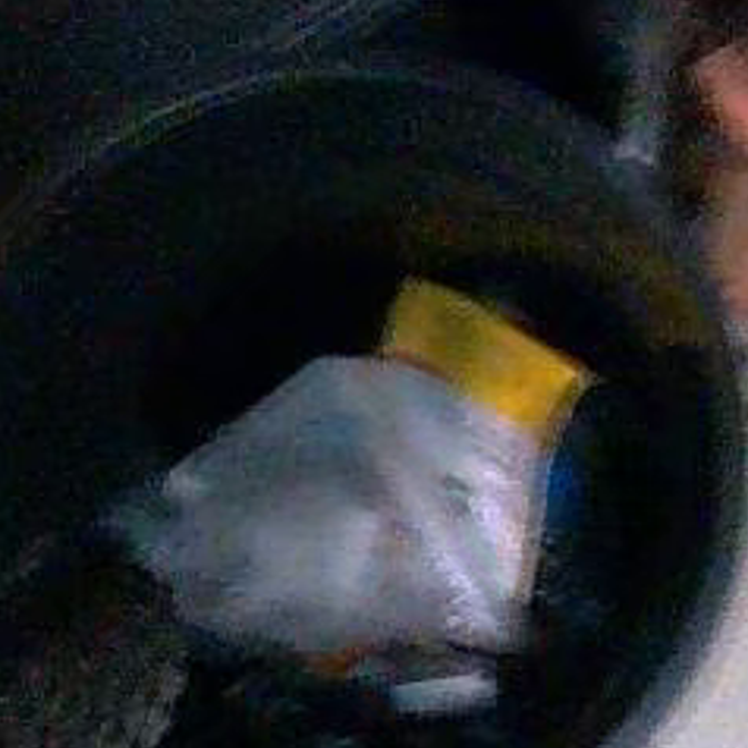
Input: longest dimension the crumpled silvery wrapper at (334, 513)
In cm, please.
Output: Maybe 16.9cm.
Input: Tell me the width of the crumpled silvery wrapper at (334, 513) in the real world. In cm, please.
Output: My estimate is 11.6cm.
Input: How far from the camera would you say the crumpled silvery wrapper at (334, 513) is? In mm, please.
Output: Roughly 505mm.
